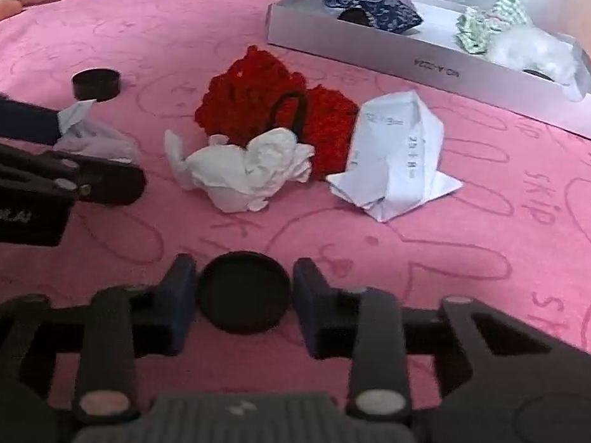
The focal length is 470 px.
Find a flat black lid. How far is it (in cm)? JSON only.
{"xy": [244, 298], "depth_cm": 14.4}
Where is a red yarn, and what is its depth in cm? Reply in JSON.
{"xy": [250, 105], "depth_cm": 23.1}
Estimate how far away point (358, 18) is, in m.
0.446
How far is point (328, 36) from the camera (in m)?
0.381
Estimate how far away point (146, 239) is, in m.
0.192
